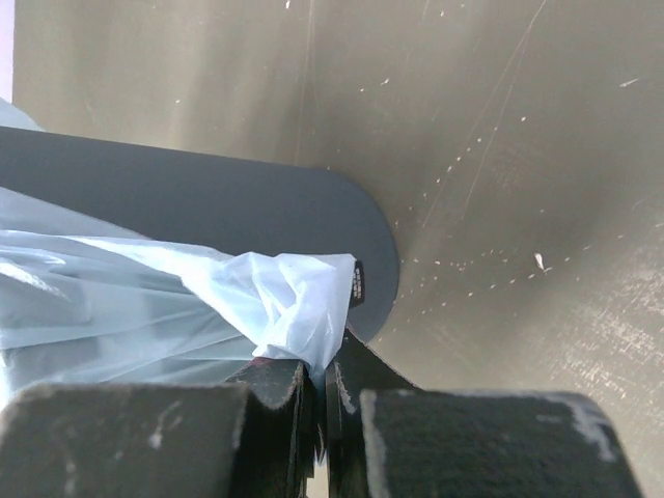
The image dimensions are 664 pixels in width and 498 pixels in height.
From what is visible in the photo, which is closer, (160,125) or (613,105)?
(613,105)

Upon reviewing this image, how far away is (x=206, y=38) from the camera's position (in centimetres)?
38.2

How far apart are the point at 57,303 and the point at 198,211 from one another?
0.062m

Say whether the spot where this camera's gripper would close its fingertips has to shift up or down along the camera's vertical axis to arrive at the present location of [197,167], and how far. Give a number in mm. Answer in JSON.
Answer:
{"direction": "up", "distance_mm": 59}

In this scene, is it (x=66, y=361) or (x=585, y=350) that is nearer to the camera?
(x=66, y=361)

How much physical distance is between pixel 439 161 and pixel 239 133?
7.63 inches

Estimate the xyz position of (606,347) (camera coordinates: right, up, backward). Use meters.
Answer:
(0.162, -0.056, -0.237)

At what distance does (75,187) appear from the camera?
0.140 m

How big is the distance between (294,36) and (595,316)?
0.971 ft

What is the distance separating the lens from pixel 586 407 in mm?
33

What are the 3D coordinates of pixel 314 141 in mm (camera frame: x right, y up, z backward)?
(-14, 90, -330)

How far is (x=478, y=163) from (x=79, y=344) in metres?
0.237

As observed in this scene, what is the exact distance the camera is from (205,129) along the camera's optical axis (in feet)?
1.312

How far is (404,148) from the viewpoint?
11.37 inches

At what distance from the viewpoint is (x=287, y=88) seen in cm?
33.7

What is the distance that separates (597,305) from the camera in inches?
9.30

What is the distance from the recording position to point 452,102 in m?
0.265

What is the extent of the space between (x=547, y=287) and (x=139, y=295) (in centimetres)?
22.8

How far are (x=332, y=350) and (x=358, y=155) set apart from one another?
235 millimetres

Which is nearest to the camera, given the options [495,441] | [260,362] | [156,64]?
[495,441]

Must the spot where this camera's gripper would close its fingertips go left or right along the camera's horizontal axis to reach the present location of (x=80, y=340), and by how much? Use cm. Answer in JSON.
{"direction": "left", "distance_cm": 8.2}

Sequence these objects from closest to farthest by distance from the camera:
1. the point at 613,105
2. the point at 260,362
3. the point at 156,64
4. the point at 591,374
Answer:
the point at 260,362 < the point at 613,105 < the point at 591,374 < the point at 156,64

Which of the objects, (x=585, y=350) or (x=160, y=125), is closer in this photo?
(x=585, y=350)

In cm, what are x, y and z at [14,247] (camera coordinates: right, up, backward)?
(-10.1, 0.2, -12.7)

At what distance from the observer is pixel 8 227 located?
12.6 centimetres

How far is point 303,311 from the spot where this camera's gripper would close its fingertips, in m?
0.040

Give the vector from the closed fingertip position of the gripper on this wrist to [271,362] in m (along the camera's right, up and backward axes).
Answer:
(-0.010, -0.004, 0.060)
